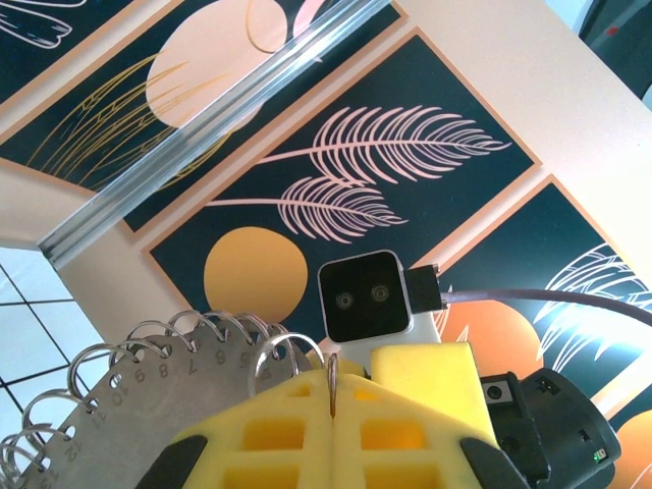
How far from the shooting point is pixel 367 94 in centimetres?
70.7

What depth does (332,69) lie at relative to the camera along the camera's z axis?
712 millimetres

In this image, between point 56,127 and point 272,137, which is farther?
point 272,137

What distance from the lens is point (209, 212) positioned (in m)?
0.703

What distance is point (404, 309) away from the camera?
19.5cm

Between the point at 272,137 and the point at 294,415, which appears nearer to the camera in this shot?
the point at 294,415

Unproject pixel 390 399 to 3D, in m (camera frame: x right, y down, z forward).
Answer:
(0.013, 0.029, 0.077)

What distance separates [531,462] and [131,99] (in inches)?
23.34

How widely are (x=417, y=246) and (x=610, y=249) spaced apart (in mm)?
322

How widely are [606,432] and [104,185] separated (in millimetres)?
715

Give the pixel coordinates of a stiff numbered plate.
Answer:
[153,392]

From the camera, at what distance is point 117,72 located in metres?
0.490

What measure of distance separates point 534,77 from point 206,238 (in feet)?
2.082

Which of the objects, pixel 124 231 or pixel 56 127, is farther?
pixel 124 231

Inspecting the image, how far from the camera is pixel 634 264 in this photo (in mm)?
663

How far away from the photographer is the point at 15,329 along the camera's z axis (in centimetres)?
47.0

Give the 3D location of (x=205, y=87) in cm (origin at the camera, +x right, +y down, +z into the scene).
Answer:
(-18.8, -25.2, 63.4)

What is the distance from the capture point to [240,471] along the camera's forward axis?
2.32 inches
